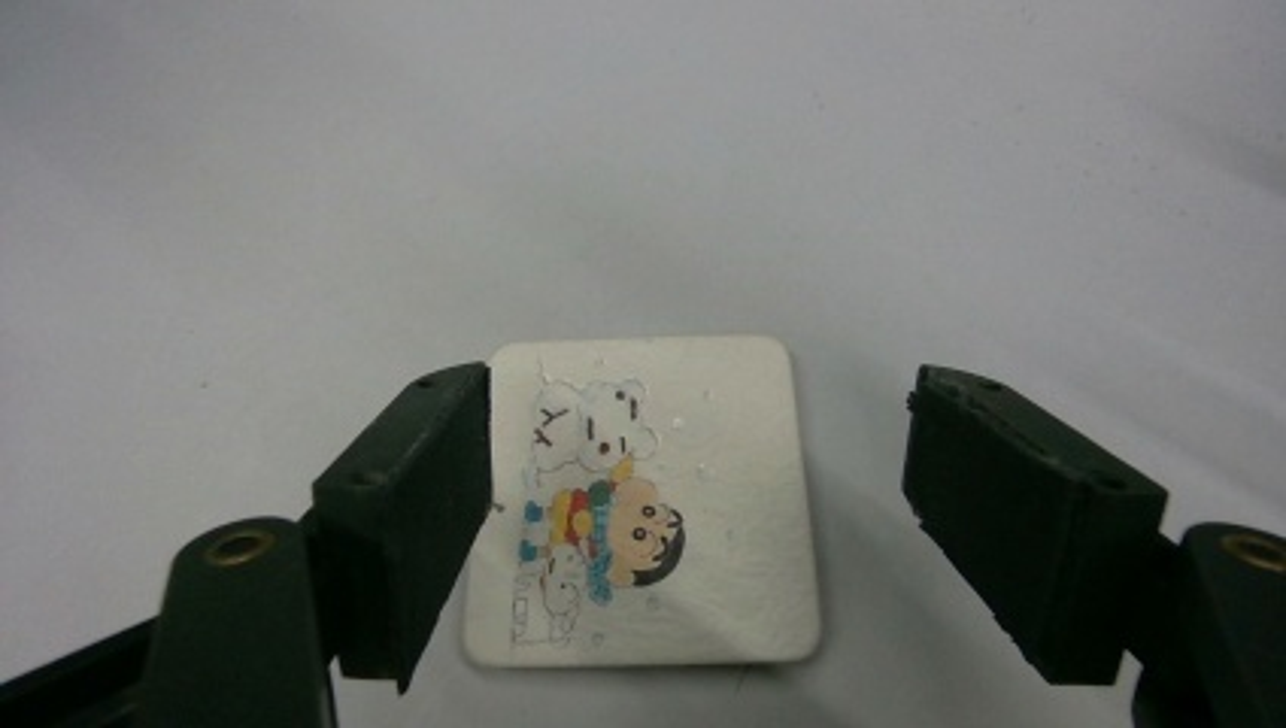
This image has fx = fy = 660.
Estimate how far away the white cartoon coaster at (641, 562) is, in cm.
11.5
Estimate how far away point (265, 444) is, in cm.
12.8
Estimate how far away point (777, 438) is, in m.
0.118
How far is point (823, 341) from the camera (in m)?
0.132
